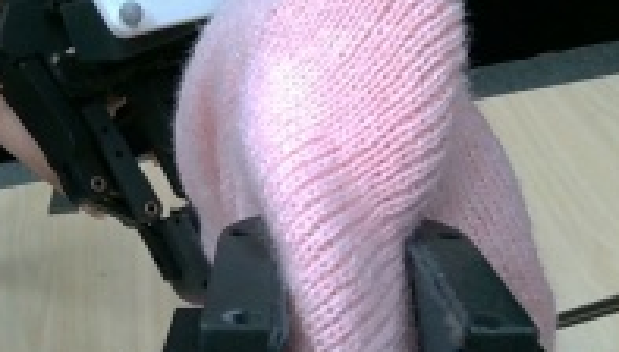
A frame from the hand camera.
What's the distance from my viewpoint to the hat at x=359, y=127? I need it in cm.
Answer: ~9 centimetres
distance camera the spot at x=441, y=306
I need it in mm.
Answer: ~79 millimetres
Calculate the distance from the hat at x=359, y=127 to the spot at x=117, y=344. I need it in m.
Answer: ~0.34 metres
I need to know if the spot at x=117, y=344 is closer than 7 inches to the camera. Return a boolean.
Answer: false
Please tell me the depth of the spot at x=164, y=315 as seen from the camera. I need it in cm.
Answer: ~40 centimetres
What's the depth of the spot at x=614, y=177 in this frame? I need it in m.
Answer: ~0.48 metres
